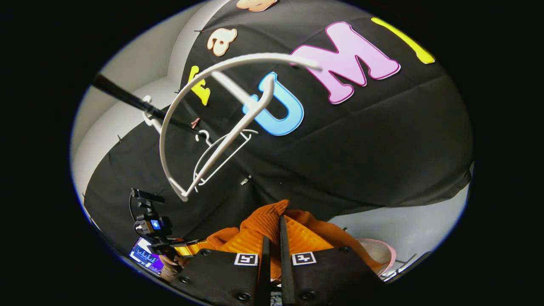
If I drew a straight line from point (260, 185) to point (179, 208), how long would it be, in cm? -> approx 69.5 cm
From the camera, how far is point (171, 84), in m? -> That's 0.935 m.
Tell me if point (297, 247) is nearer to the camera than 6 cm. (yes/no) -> no
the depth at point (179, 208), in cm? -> I'd estimate 77.9 cm.
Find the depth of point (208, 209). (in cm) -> Approximately 88.5 cm.
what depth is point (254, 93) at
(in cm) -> Maybe 56.1 cm.
